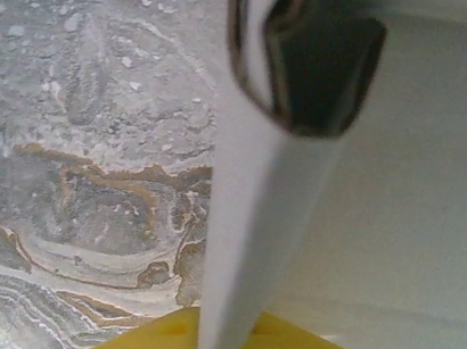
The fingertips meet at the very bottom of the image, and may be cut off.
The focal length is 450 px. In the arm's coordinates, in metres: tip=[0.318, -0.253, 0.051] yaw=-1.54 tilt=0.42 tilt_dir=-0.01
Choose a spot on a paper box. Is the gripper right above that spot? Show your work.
Paper box: at (403, 234)
Going straight down, the gripper lands at: (208, 285)
Offset right in the picture: about 0.051 m
Offset up in the picture: about 0.016 m
Picture right, in the arm's axes = (cos(yaw), sin(yaw)) = (cos(-1.54), sin(-1.54)) = (0.031, -1.000)
Picture up, in the arm's axes = (-sin(yaw), cos(yaw)) = (1.000, 0.031)
Move = offset right * picture right + offset up * picture up = 0.051 * (0.031, -1.000) + 0.016 * (1.000, 0.031) = (0.018, -0.051) m
New position = tip + move = (0.318, -0.253) + (0.018, -0.051) = (0.336, -0.304) m
Length of the move = sqrt(0.018^2 + (-0.051)^2) = 0.054 m
Lined up (within 0.02 m)? 0.054 >= 0.02, so no
